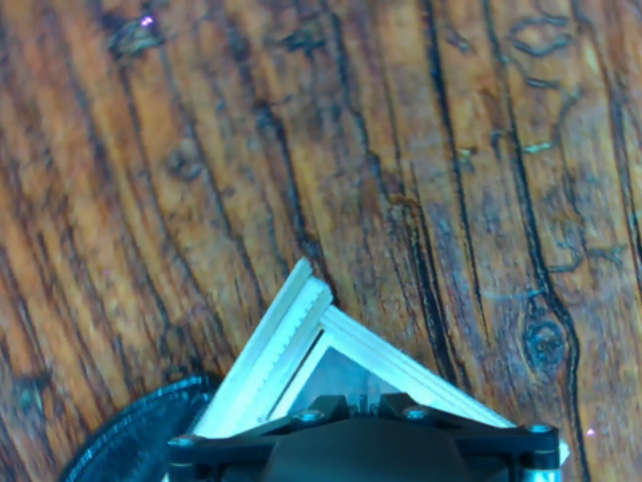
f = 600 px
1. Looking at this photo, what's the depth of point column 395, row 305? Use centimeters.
~28.4 cm.
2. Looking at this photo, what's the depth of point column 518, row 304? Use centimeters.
~27.7 cm.
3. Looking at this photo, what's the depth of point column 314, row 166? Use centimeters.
~27.9 cm.
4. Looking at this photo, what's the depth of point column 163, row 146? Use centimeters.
~28.7 cm.
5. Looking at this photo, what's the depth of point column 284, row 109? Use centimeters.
~27.8 cm.
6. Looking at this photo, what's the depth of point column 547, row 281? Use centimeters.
~27.4 cm.
